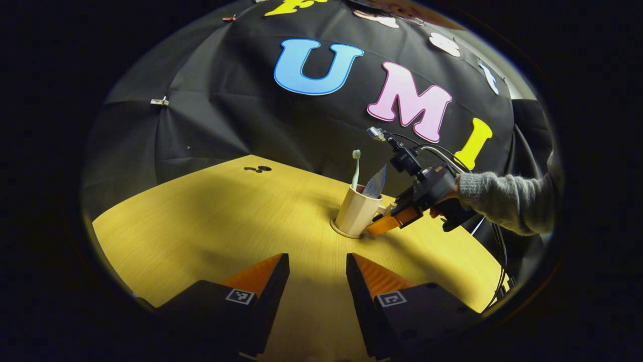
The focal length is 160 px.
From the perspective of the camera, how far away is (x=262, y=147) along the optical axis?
0.67 metres

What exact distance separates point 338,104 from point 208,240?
0.61 metres

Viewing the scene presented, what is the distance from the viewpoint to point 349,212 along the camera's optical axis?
0.33 metres

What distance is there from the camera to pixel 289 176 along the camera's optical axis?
0.60 meters

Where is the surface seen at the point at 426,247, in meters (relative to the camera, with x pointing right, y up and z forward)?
(0.300, -0.200, 0.355)

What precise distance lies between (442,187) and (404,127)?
46.3cm

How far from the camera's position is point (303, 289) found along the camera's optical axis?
0.571 feet

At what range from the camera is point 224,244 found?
20.3cm

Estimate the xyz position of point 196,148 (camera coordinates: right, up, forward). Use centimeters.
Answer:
(-55.7, 18.9, 54.1)

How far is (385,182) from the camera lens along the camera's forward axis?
0.68 meters

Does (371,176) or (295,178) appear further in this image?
(371,176)

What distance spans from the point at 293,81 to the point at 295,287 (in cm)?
68.1

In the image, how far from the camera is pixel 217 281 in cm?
13.7

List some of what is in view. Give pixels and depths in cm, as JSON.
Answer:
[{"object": "bare desk", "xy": [211, 226], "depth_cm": 22.5}, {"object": "cup", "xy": [355, 211], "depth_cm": 31.8}]

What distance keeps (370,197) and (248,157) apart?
1.884ft

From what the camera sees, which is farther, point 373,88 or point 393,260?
point 373,88

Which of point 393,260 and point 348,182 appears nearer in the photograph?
point 393,260

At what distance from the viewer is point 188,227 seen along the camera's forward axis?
19.5cm
